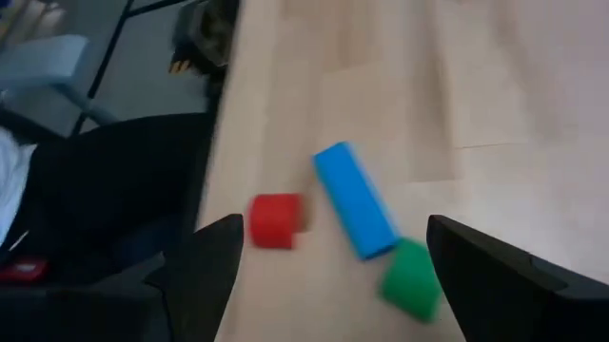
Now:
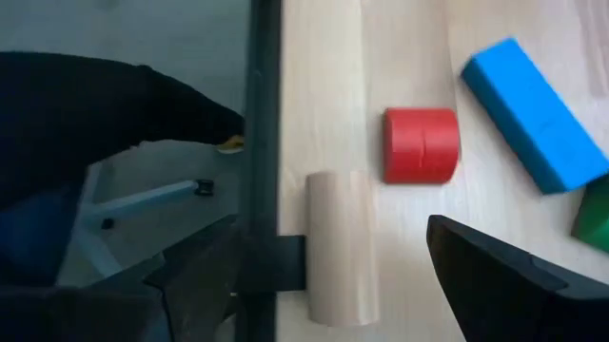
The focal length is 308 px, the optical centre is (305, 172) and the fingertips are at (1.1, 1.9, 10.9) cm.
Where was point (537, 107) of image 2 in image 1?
[350, 192]
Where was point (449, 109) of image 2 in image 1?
[298, 194]
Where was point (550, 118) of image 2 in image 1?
[359, 199]
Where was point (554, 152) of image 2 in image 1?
[357, 226]
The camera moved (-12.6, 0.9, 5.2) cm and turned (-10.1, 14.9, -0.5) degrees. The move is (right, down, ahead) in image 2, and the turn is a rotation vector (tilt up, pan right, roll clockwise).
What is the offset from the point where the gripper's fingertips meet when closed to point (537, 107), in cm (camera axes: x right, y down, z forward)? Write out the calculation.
In image 1: (350, 192)
Lens distortion: small
Without the rotation = (350, 192) rotated by (10.1, -14.9, 0.5) degrees = (269, 137)
Shift in x = 269 - 537 = -268 px
Pixels from centre = 269 - 305 = -36 px
Depth = (focal length · move right - pixels from centre · move ahead) / shift = (308 · (-12.6) - (-36) · 5.2) / (-268) = (-3880.8 - (-187.2)) / (-268) = -3693.6 / (-268) = 13.8 cm
Right of the camera = (x - centre x) · depth / focal length = (537 - 305) · 13.8 / 308 = 10.4 cm
Down from the camera = (y - centre y) · depth / focal length = (107 - 172) · 13.8 / 308 = -2.9 cm
Offset = (right, down, depth) - fingertips = (10.4, -2.9, 13.8) - (1.1, 1.9, 10.9) = (9.3, -4.8, 2.9) cm
Between the fingers? no
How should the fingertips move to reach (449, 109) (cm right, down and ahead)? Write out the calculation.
In image 1: (298, 194)
Lens distortion: small
Without the rotation = (298, 194) rotated by (10.1, -14.9, 0.5) degrees = (215, 139)
Shift in x = 215 - 449 = -234 px
Pixels from centre = 215 - 305 = -90 px
Depth = (focal length · move right - pixels from centre · move ahead) / shift = (308 · (-12.6) - (-90) · 5.2) / (-234) = (-3880.8 - (-468)) / (-234) = -3412.8 / (-234) = 14.6 cm
Right of the camera = (x - centre x) · depth / focal length = (449 - 305) · 14.6 / 308 = 6.8 cm
Down from the camera = (y - centre y) · depth / focal length = (109 - 172) · 14.6 / 308 = -3.0 cm
Offset = (right, down, depth) - fingertips = (6.8, -3.0, 14.6) - (1.1, 1.9, 10.9) = (5.7, -4.9, 3.7) cm
Between the fingers? no
